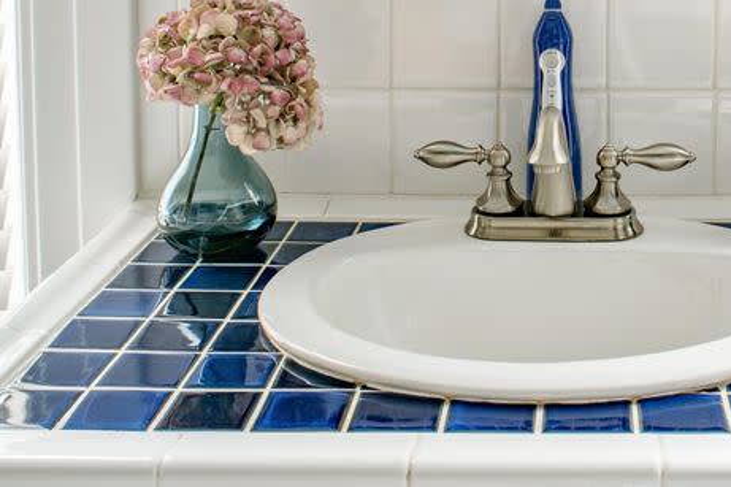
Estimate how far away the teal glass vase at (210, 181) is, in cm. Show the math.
Edges: (204, 105), (204, 257)
Physical size ≈ 16.0 cm
Apparent size = 257 - 105 = 152 px
Focal length ≈ 1540 px
Distance = focal length * physical size / apparent size = 1540 * 16.0 / 152 = 162.1 cm
